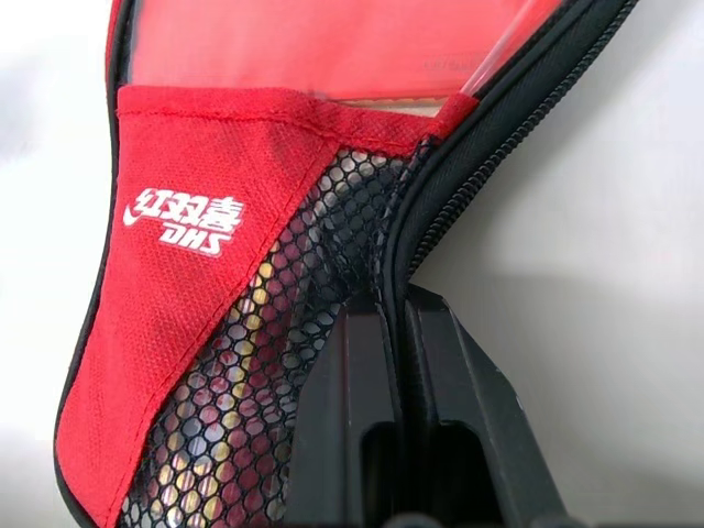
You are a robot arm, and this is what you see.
Q: What's the 3D distance pixel (283, 76) to pixel (121, 29), in meters? Digits only.
A: 0.091
Q: Which one is closer up, pixel (409, 372) or pixel (123, 111)?
A: pixel (409, 372)
Q: Give me the depth of pixel (121, 29). Answer in meters. Digits only.
A: 0.168
Q: What is the depth value of pixel (283, 76), in meters? Digits only.
A: 0.125
Q: If you stretched a string from pixel (109, 81) straight to pixel (123, 111), how long would it be, in meters? Digits only.
A: 0.014
